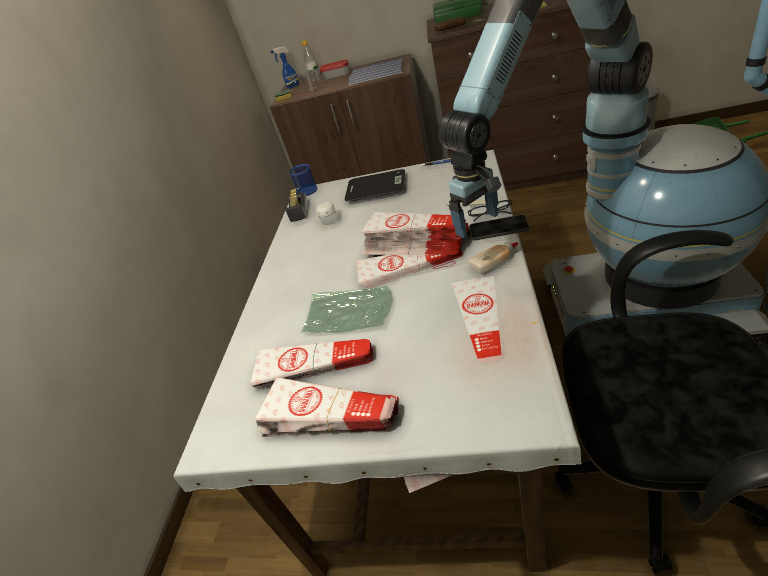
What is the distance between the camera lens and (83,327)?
1404 millimetres

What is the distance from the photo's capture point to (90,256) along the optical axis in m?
1.468

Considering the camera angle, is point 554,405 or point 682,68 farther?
point 682,68

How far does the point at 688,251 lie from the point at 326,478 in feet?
3.978

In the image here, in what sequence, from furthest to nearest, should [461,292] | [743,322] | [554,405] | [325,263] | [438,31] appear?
[438,31], [743,322], [325,263], [461,292], [554,405]

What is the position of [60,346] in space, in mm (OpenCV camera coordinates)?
(-912, 165, 1319)

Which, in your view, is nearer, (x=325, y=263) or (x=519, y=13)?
(x=519, y=13)

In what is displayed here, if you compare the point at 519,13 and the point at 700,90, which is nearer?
the point at 519,13

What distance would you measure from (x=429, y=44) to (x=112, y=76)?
1.775 metres

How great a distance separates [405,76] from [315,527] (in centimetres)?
214.4

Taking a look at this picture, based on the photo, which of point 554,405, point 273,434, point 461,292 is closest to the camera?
point 554,405

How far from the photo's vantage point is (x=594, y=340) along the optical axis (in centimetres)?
128.6

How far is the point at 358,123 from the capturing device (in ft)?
8.667

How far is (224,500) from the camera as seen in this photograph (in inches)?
67.25

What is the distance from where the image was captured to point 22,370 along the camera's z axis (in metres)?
1.202

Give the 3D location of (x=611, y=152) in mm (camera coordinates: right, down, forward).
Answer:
(683, -407, 1405)

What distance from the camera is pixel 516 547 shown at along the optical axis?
1.364 metres

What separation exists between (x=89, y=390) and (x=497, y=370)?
119.7 cm

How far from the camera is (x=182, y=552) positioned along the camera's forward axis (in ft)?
5.231

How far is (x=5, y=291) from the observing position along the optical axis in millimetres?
1188

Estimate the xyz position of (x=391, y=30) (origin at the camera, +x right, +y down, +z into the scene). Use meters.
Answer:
(0.044, -1.496, 2.718)

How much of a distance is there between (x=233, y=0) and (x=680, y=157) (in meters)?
2.499

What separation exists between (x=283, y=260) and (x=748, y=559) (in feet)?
4.992
